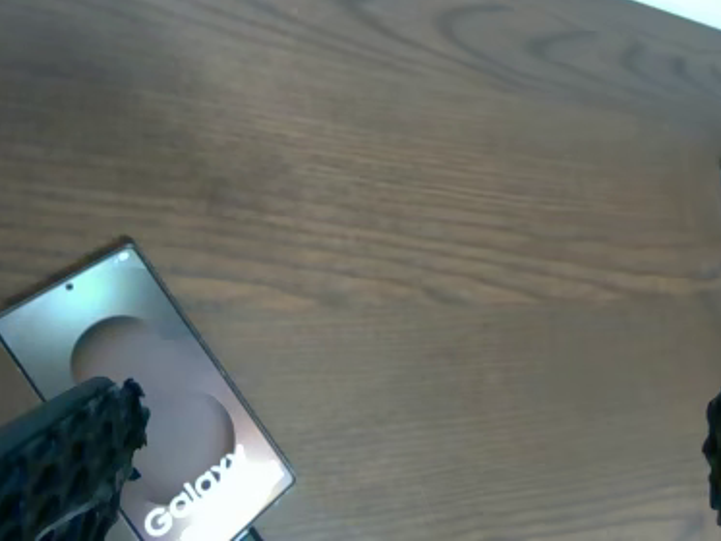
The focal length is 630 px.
the phone lateral side relative to the gripper = left
remaining stroke from the gripper tips to the phone (cm) = 19
